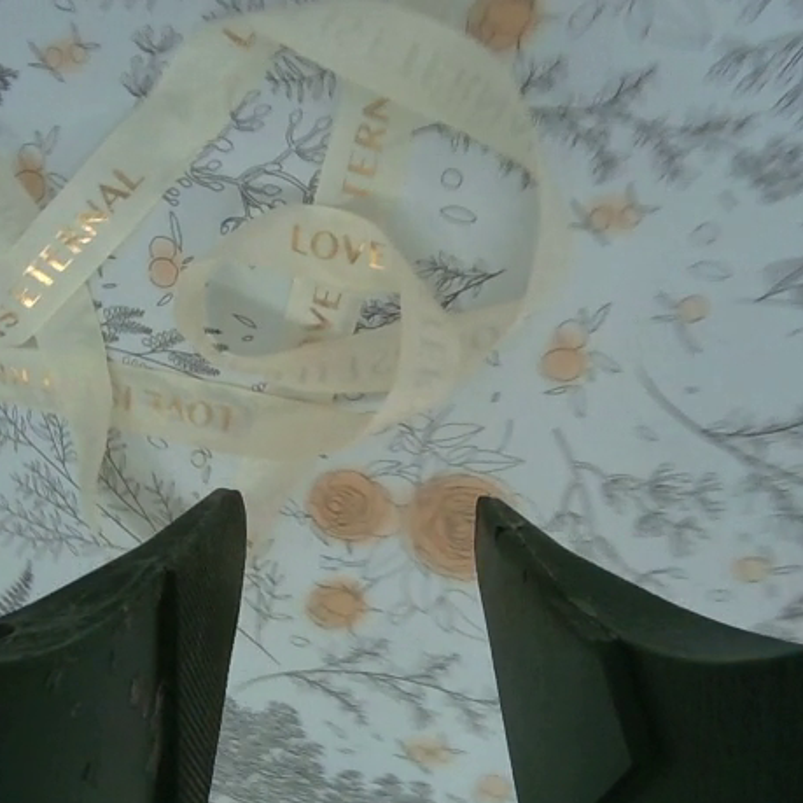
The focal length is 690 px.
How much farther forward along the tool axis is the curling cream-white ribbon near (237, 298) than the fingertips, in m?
0.104 m
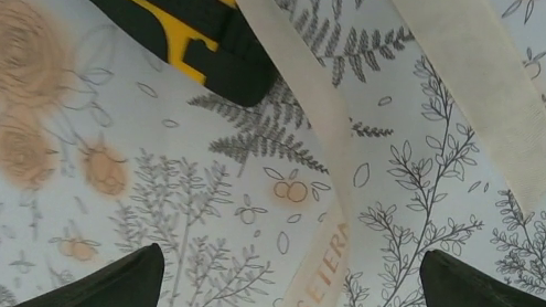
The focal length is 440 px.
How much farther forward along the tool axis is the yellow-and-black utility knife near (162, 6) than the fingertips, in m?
0.056 m
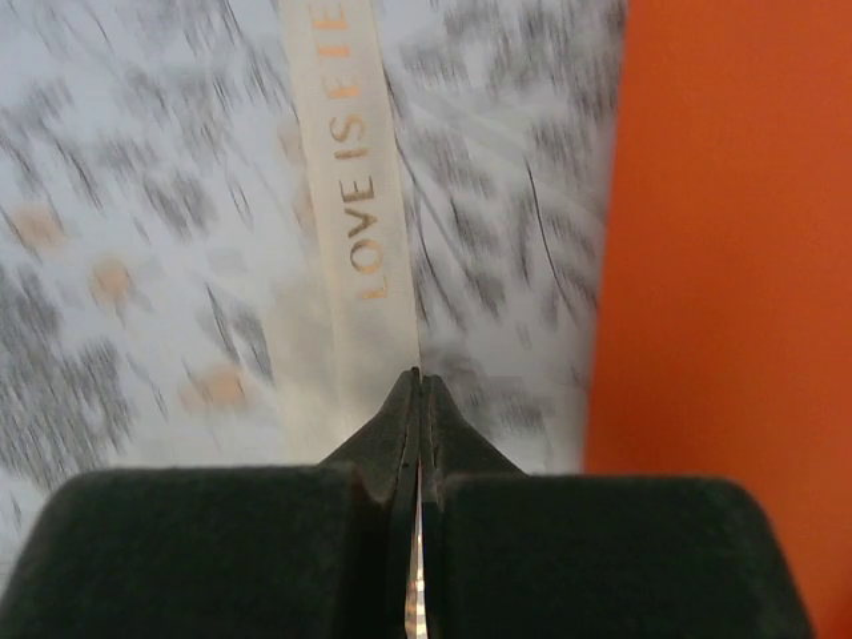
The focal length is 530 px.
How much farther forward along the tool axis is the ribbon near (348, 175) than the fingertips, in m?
0.042 m
